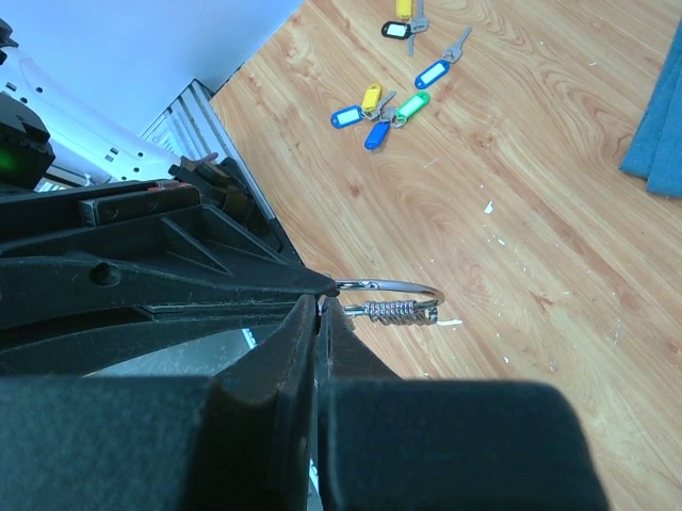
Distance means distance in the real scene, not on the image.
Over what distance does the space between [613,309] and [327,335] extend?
1.295ft

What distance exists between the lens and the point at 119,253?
0.162 meters

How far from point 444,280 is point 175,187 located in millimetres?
353

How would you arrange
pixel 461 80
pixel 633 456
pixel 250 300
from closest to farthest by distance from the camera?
pixel 250 300 < pixel 633 456 < pixel 461 80

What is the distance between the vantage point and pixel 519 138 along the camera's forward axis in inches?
18.53

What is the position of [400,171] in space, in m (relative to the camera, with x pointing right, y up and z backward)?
(0.080, 0.104, -0.531)

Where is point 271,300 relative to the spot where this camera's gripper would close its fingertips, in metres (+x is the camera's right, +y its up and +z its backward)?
(-0.018, 0.002, -0.005)

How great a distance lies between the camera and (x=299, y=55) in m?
0.660

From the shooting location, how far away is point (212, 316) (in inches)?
6.03

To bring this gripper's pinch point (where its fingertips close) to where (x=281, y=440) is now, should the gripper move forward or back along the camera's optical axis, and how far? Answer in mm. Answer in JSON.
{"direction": "back", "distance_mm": 98}

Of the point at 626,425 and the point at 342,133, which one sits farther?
the point at 342,133

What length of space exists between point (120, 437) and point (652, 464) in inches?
18.42

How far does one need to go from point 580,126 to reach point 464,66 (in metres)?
0.163

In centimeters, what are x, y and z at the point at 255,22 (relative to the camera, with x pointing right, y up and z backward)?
(-14.8, 41.2, -73.7)

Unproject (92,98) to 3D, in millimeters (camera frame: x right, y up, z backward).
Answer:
(-422, 265, -704)

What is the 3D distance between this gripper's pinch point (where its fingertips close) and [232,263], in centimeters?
4.6

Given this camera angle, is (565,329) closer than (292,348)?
No

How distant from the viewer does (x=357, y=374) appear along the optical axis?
3.15 inches

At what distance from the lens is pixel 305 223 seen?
1.912 ft

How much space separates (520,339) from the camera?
42.6cm

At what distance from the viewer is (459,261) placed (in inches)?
18.56

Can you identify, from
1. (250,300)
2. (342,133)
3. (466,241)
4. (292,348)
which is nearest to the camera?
(292,348)

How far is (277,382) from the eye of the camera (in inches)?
2.94

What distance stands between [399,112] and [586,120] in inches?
8.52

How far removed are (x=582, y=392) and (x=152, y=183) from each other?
410 mm

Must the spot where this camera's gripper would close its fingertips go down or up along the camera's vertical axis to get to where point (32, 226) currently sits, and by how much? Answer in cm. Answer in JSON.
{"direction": "up", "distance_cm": 2.9}

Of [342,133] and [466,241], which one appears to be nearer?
[466,241]
